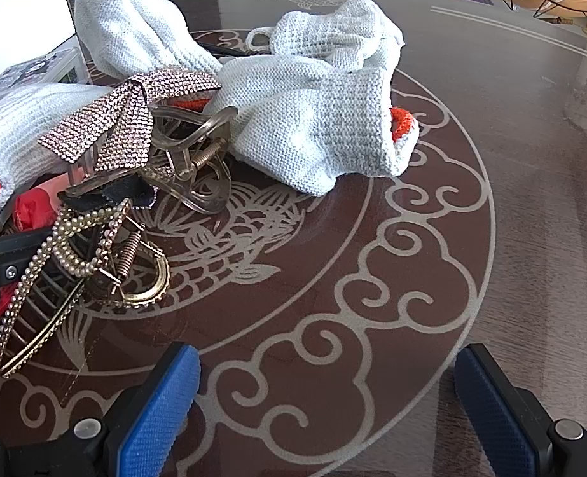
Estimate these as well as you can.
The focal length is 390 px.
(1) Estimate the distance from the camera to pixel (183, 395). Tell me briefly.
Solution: Depth: 10.1 cm.
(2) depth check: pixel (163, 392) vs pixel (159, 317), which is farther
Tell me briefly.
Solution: Farther: pixel (159, 317)
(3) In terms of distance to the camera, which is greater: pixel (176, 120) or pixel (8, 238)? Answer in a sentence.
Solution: Pixel (176, 120) is further away.
